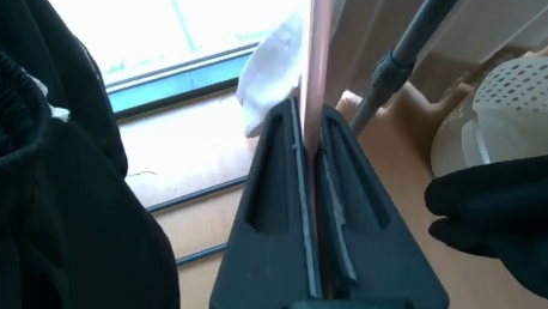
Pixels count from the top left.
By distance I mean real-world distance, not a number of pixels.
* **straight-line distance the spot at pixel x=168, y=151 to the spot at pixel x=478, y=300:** 97 centimetres
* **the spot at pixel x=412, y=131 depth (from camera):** 121 centimetres
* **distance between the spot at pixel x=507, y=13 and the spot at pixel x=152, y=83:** 94 centimetres
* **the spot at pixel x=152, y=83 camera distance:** 119 centimetres
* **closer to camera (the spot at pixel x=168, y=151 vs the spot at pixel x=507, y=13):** the spot at pixel x=507, y=13
